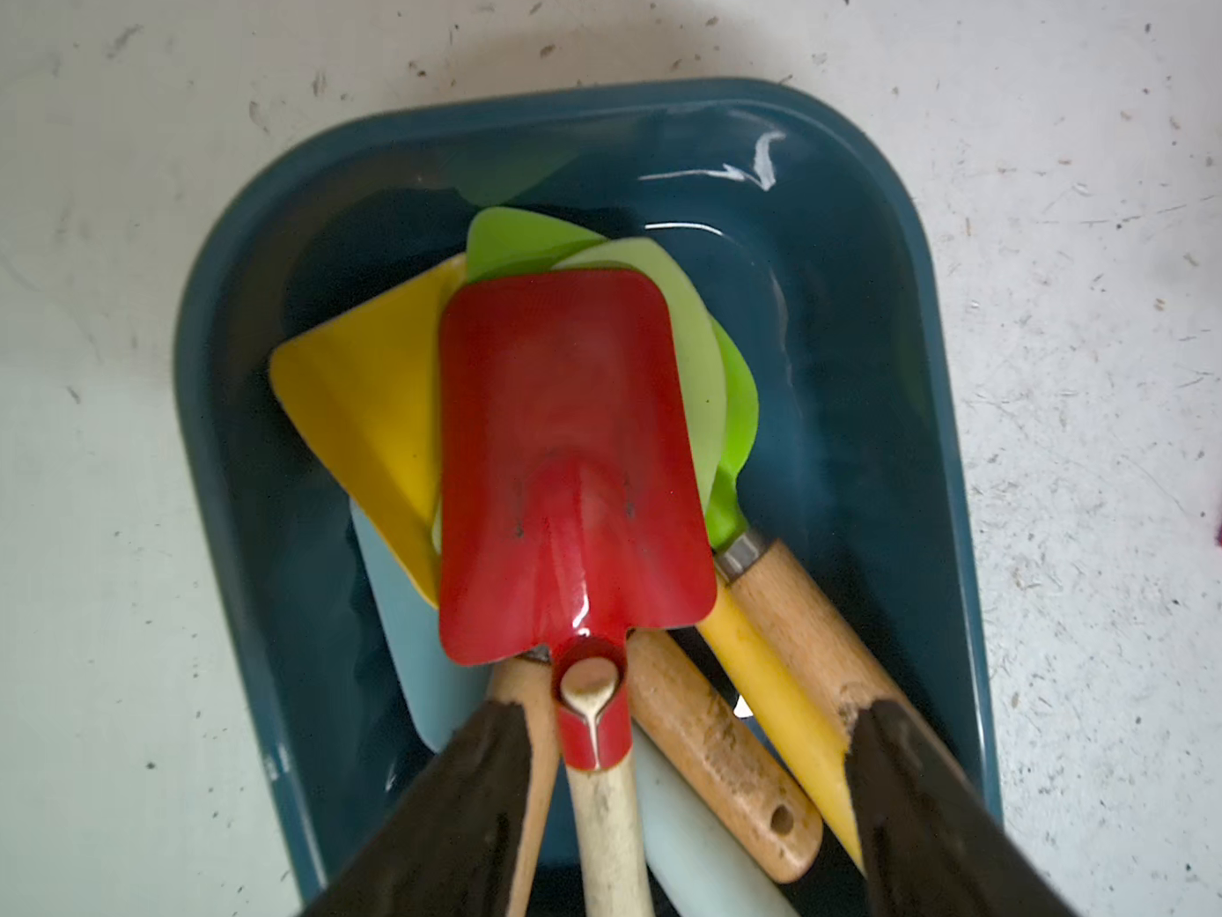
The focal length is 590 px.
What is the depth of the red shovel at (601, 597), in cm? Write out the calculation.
Physical size ≈ 6.7 cm
Edges: (440, 597), (714, 598)
Size in pixels = √((714 − 440)² + (598 − 597)²) = 274 px
Depth = focal length × physical size / size in pixels = 590 × 6.7 / 274 = 14.4 cm
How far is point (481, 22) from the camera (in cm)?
17.8
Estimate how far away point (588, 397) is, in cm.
15.1
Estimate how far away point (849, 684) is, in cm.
16.2
